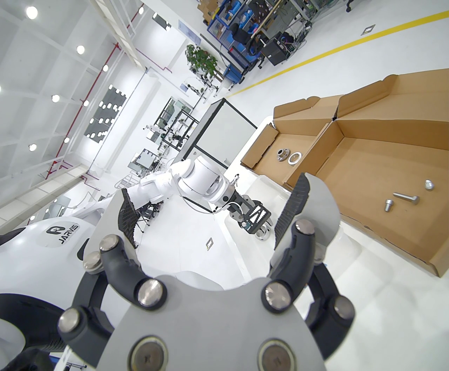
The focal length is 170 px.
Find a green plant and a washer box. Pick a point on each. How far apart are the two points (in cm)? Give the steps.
Green plant: at (200, 59), depth ≈ 490.1 cm
Washer box: at (300, 121), depth ≈ 57.2 cm
Offset in the image plane ≈ 351.5 cm
Depth offset = 490.1 − 57.2 = 432.9 cm
Distance = √(offset in the image plane² + depth offset²) = √(351.5² + 432.9²) = 557.6 cm
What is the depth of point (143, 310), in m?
0.05
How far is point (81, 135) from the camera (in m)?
5.38
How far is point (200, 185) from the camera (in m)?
0.42
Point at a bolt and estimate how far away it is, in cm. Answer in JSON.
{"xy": [388, 202], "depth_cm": 29.1}
